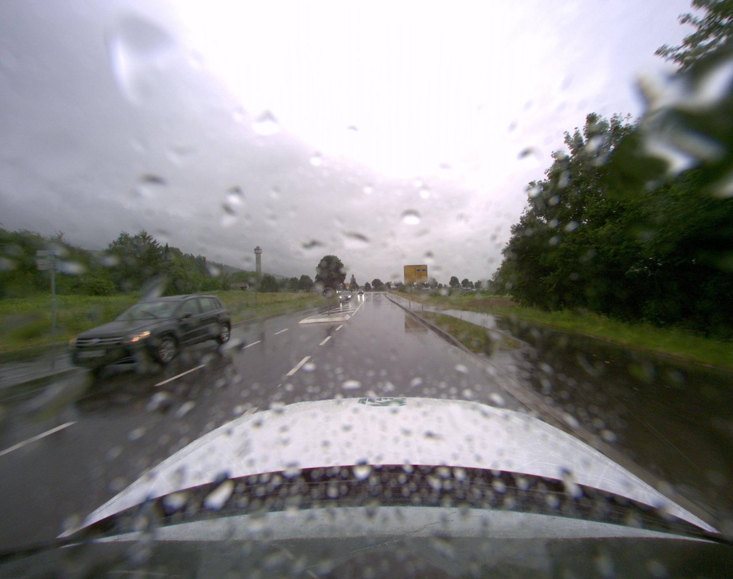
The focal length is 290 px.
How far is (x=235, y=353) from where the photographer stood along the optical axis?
10341 mm

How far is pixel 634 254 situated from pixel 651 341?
9.59 metres

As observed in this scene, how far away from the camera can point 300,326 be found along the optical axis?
48.3 feet

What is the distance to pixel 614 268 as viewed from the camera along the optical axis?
16.3m

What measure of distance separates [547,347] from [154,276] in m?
95.7

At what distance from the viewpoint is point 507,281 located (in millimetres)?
27807

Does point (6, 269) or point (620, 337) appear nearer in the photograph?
point (620, 337)

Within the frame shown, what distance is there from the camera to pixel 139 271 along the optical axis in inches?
2950

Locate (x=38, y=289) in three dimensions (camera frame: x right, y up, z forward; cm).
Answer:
(-5185, 5, 4885)

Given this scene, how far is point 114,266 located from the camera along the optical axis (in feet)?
247

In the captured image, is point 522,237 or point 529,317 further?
point 522,237

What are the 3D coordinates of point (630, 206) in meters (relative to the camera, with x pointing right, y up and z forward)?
(11.68, 3.64, 12.50)

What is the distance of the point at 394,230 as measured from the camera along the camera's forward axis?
4527cm

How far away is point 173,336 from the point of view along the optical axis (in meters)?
7.48

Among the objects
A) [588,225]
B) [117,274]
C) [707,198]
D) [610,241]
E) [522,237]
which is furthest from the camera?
[117,274]

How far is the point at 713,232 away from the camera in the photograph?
869 centimetres

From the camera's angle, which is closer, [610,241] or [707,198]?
[707,198]

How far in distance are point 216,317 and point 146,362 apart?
239cm

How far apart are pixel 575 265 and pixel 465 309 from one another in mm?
6503

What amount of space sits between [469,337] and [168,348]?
7762 millimetres

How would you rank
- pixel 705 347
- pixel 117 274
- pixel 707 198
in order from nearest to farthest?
1. pixel 705 347
2. pixel 707 198
3. pixel 117 274

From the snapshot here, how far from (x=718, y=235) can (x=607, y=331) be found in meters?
4.59

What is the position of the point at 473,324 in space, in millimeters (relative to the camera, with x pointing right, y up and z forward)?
(3917, -1264, 10656)
